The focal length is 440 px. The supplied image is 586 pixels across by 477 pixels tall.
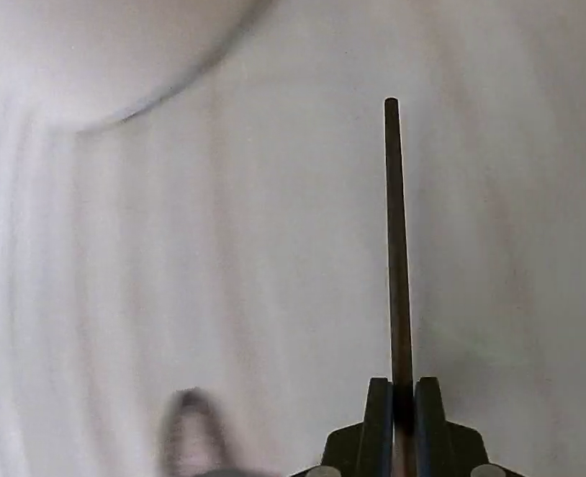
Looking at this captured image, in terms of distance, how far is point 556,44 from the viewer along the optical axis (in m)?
0.154

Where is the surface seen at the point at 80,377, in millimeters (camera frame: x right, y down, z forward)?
(-110, 65, 195)

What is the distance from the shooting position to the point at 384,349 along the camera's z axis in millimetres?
152

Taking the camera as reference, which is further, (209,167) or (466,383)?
(209,167)

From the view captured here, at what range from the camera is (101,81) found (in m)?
0.225

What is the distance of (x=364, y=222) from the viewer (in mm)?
164

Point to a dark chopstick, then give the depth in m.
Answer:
[396,233], 0.147 m

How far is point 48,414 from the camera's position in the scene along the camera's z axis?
0.656 ft

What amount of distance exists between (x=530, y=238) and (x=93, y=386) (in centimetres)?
20.5

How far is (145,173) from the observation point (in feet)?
0.668

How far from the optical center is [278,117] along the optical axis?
0.610 feet

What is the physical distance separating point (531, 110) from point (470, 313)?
0.086 meters

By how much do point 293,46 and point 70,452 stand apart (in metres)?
0.228

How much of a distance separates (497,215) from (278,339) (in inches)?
3.74

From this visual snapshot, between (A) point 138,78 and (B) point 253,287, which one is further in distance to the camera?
(A) point 138,78

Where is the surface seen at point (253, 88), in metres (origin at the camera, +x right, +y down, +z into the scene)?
(-0.020, -0.068, 0.194)

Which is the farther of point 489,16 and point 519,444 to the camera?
point 489,16

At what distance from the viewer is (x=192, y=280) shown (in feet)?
0.600
